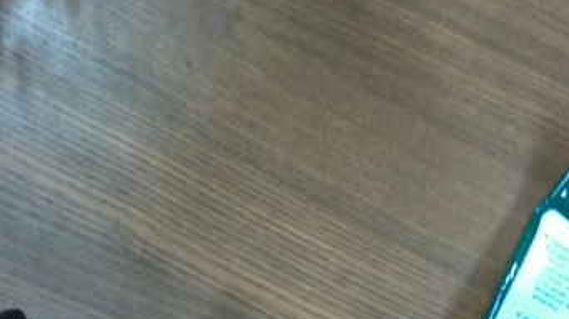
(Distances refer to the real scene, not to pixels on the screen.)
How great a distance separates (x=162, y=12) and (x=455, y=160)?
5.24 inches

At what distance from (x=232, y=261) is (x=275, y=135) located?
5.2cm

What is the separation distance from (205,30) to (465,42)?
0.356 feet

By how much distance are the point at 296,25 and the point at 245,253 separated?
0.094 meters

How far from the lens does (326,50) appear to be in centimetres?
22.0

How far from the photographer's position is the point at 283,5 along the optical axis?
0.219 meters

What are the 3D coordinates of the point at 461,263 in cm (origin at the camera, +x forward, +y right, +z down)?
(22.1, 7.4, 4.3)

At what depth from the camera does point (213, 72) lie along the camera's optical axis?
21.6 cm

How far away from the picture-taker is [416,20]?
0.223 m

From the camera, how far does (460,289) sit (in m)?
0.220

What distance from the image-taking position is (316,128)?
0.218 m

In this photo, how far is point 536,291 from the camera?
8.48 inches

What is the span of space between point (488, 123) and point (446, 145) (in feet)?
0.069

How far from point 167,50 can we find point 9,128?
6.5 cm

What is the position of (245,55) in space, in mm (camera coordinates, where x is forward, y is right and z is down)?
(217, -15, -42)

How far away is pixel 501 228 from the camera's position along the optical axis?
0.730 feet

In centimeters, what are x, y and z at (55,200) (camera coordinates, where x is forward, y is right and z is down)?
(20.9, -8.6, 1.5)

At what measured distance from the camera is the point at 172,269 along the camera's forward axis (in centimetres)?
21.2
